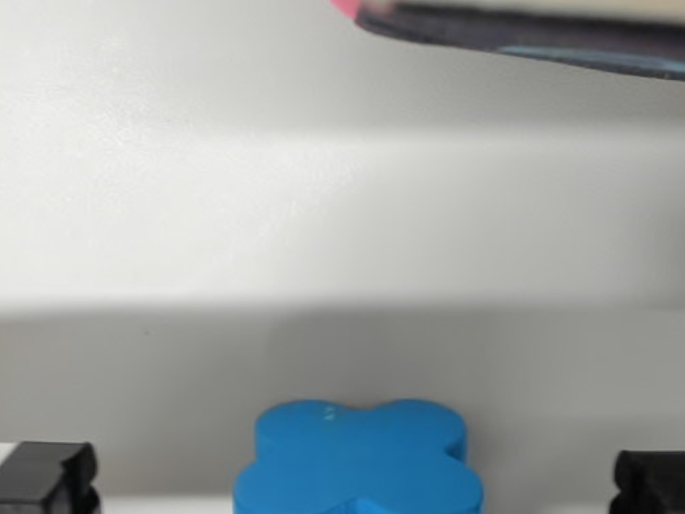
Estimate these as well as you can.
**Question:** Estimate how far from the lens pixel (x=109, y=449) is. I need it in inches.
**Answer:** 5.1

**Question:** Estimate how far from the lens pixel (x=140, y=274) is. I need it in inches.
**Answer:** 4.8

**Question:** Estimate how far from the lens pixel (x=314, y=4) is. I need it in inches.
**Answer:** 4.3

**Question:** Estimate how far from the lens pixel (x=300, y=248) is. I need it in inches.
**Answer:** 4.7

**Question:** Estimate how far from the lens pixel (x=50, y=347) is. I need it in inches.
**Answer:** 5.0

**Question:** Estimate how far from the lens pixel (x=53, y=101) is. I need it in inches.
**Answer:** 4.5

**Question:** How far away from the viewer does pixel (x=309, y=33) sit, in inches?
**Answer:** 4.4

